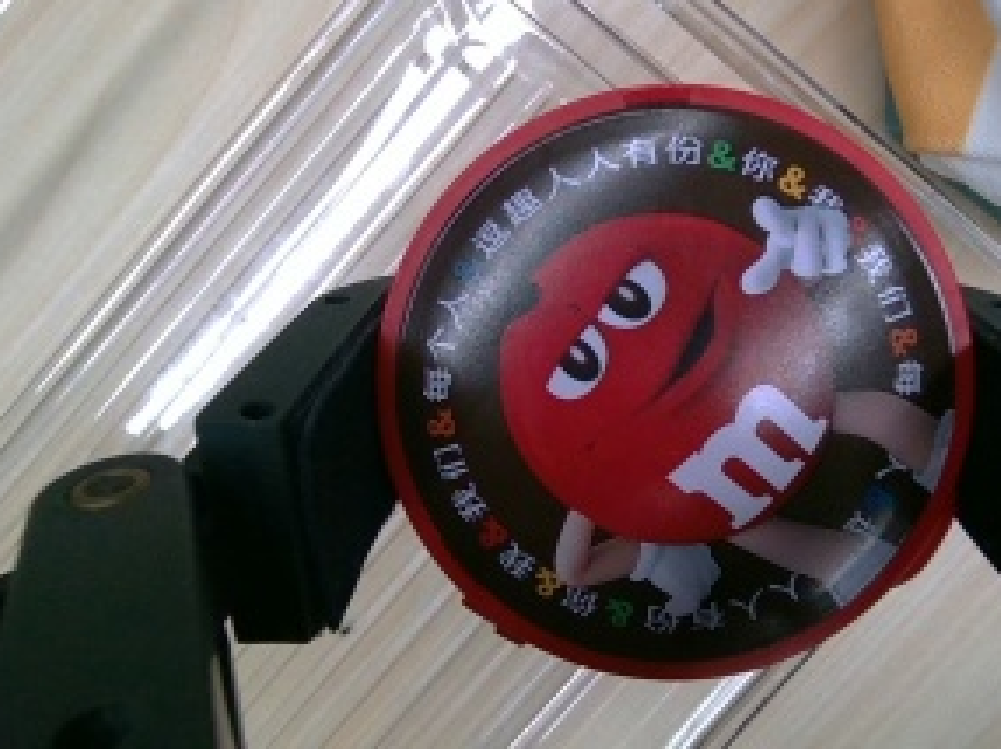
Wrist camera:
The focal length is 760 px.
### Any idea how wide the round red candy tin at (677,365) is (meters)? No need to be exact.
That'd be about 0.07 meters.

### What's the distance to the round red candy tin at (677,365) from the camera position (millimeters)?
Estimated at 81 millimeters.

